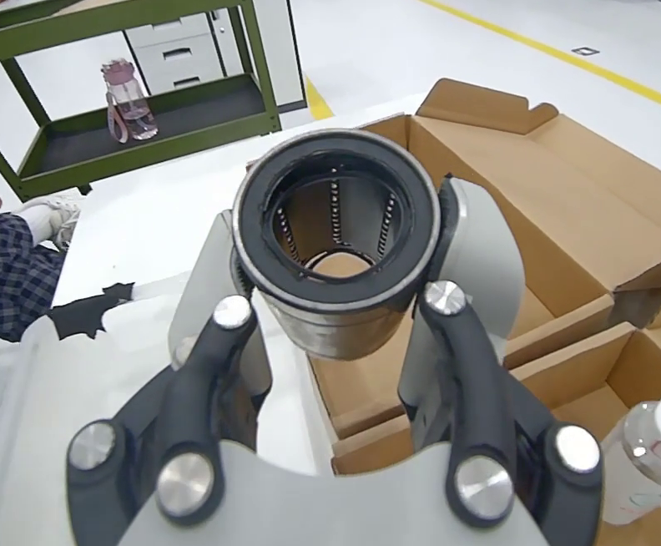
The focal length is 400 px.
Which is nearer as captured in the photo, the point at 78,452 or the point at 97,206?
the point at 78,452

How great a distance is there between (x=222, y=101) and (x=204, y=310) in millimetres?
1242

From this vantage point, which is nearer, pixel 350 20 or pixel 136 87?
pixel 136 87

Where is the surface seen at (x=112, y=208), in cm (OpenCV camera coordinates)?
(-31.4, -9.2, 57.1)

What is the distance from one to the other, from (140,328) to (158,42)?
1.933 meters

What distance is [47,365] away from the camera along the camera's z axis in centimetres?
31.9

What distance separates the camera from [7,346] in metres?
1.234

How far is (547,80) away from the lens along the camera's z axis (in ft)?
5.928

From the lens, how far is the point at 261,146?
0.611 meters

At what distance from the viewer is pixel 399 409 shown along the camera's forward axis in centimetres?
25.7

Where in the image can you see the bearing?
[337, 238]

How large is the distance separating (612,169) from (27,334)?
61.8 cm

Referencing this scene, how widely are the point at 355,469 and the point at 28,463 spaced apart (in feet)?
0.714

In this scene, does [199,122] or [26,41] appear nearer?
[26,41]

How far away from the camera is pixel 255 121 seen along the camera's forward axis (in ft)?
3.313

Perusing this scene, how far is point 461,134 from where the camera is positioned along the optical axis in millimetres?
455

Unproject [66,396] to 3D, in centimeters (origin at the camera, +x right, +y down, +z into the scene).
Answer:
(-21.6, 9.9, 34.5)

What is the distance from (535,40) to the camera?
2.156 metres
